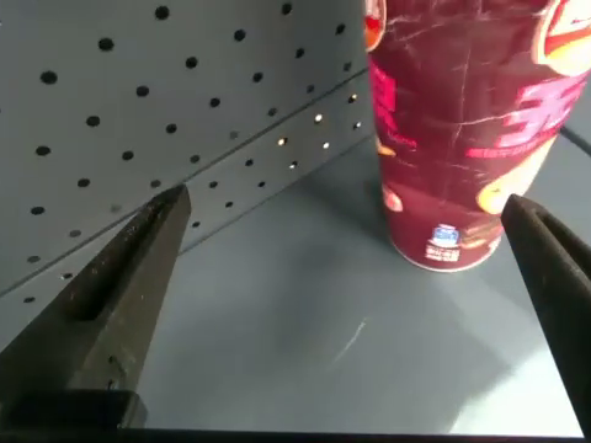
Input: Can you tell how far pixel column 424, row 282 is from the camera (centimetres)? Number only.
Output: 21.9
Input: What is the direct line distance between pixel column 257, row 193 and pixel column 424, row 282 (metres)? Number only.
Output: 0.111
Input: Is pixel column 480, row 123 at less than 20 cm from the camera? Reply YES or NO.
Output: YES
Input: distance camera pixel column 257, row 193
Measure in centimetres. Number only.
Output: 25.2
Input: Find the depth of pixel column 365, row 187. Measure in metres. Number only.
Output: 0.254
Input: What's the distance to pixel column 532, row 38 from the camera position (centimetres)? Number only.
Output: 8.8
